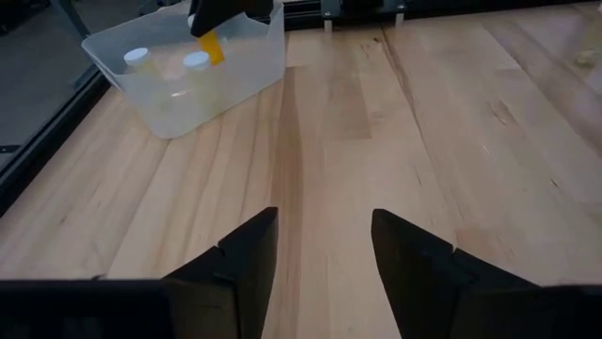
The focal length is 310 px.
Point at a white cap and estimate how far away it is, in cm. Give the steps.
Position in the image: (198, 61)
Edges: (182, 61), (210, 61)
Span in the image = 210 - 182 = 28 px
Real span ~ 2.7 cm
Depth = focal length * real span / span in the image = 310 * 2.7 / 28 = 29.9 cm
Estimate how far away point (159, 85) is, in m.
0.289
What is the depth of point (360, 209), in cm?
23.9
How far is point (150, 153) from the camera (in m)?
0.312
